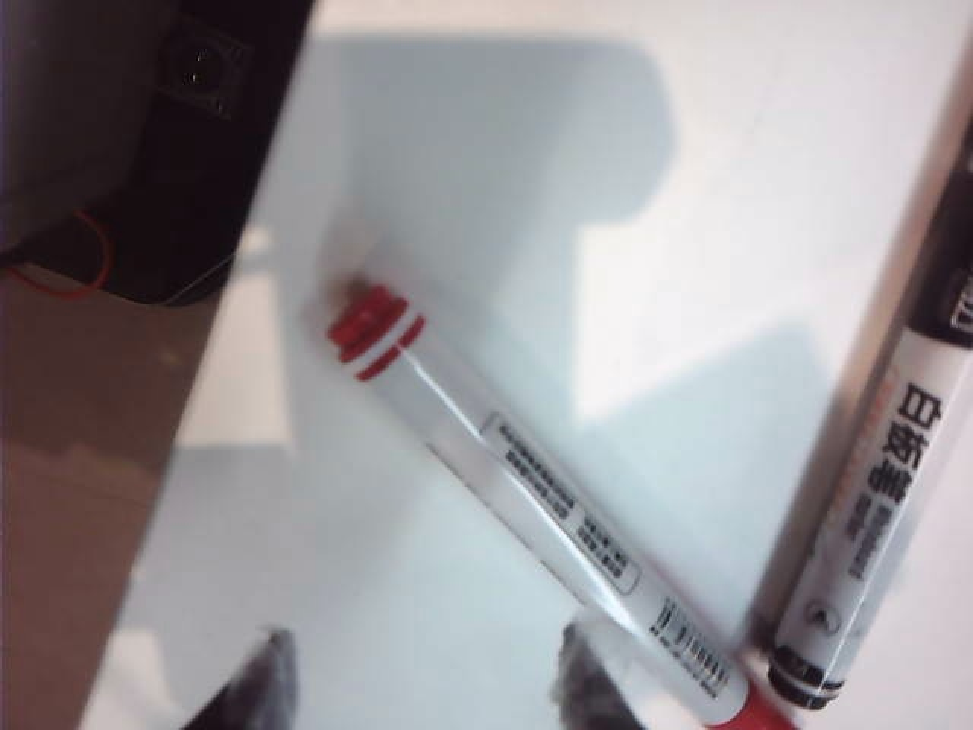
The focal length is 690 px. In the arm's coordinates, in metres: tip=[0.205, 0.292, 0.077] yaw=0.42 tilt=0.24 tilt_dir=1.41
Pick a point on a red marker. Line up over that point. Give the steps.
Red marker: pixel (517, 487)
Going straight down, the gripper lands at: (424, 463)
Error right in the picture ≈ 0.017 m
Error up in the picture ≈ 0.003 m
Picture right, in the arm's axes = (cos(yaw), sin(yaw)) = (cos(0.42), sin(0.42)) = (0.913, 0.408)
Picture up, in the arm's axes = (-sin(yaw), cos(yaw)) = (-0.408, 0.913)
Move = error right × picture right + error up × picture up = 0.017 × (0.913, 0.408) + 0.003 × (-0.408, 0.913) = (0.014, 0.010) m
Goal = tip + move = (0.205, 0.292) + (0.014, 0.010) = (0.219, 0.302) m
Length of the move = √(0.014² + 0.010²) = 0.017 m
Already lined up (within 0.02 m)? 0.017 < 0.02, so yes
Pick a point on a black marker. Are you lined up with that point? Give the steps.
Black marker: pixel (882, 504)
Going straight down, the gripper lands at: (424, 463)
Error right in the picture ≈ 0.087 m
Error up in the picture ≈ -0.003 m
Picture right, in the arm's axes = (cos(yaw), sin(yaw)) = (cos(0.42), sin(0.42)) = (0.913, 0.408)
Picture up, in the arm's axes = (-sin(yaw), cos(yaw)) = (-0.408, 0.913)
Move = error right × picture right + error up × picture up = 0.087 × (0.913, 0.408) + (-0.003) × (-0.408, 0.913) = (0.081, 0.033) m
Goal = tip + move = (0.205, 0.292) + (0.081, 0.033) = (0.286, 0.325) m
Length of the move = √(0.081² + 0.033²) = 0.087 m
Lined up (within 0.02 m)? 0.087 ≥ 0.02, so no
